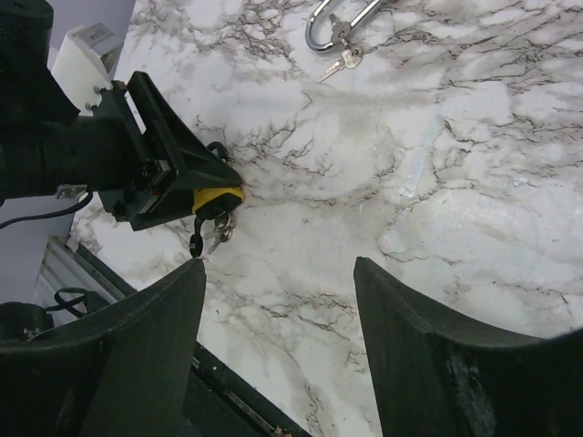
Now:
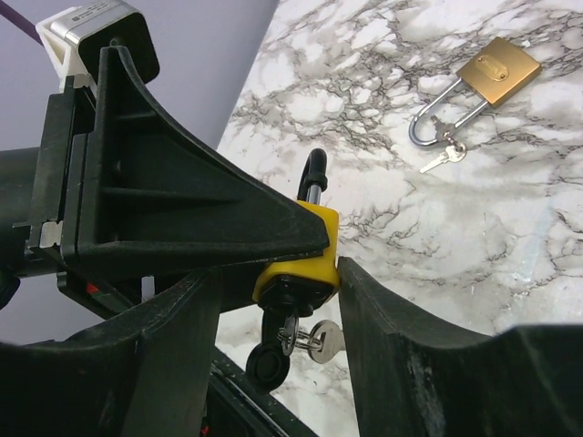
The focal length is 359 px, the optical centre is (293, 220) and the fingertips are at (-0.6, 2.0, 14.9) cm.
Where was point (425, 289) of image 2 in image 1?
[318, 210]
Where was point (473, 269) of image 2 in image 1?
[362, 186]
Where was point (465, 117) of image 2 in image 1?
[361, 14]
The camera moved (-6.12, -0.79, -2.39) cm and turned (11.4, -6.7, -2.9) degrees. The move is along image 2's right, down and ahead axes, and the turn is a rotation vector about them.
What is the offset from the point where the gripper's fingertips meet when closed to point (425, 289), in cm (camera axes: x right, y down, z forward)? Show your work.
Match in image 1: (318, 210)
Lens distortion: small
Without the rotation = (318, 210) rotated by (-11.4, 6.7, 2.9) degrees = (360, 285)
Parallax in x = 360 - 425 = -65 px
Pixels from centre = 360 - 293 = 67 px
Depth = (focal length · move right - pixels from centre · move ahead) / parallax = (359 · (-6.12) - 67 · (-2.39)) / (-65) = (-2197.08 - (-160.13)) / (-65) = -2036.95 / (-65) = 31.3 cm
Right of the camera = (x - centre x) · depth / focal length = (425 - 293) · 31.3 / 359 = 11.5 cm
Down from the camera = (y - centre y) · depth / focal length = (289 - 220) · 31.3 / 359 = 6.0 cm
Offset = (right, down, depth) - fingertips = (11.5, 6.0, 31.3) - (-0.6, 2.0, 14.9) = (12.1, 4.0, 16.4) cm
Between the fingers? no
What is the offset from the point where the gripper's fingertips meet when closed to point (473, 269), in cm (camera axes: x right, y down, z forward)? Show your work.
Match in image 1: (362, 186)
Lens distortion: small
Without the rotation = (362, 186) rotated by (-11.4, 6.7, 2.9) degrees = (407, 263)
Parallax in x = 407 - 473 = -66 px
Pixels from centre = 407 - 293 = 114 px
Depth = (focal length · move right - pixels from centre · move ahead) / parallax = (359 · (-6.12) - 114 · (-2.39)) / (-66) = (-2197.08 - (-272.46)) / (-66) = -1924.62 / (-66) = 29.2 cm
Right of the camera = (x - centre x) · depth / focal length = (473 - 293) · 29.2 / 359 = 14.6 cm
Down from the camera = (y - centre y) · depth / focal length = (269 - 220) · 29.2 / 359 = 4.0 cm
Offset = (right, down, depth) - fingertips = (14.6, 4.0, 29.2) - (-0.6, 2.0, 14.9) = (15.2, 2.0, 14.3) cm
Between the fingers? no
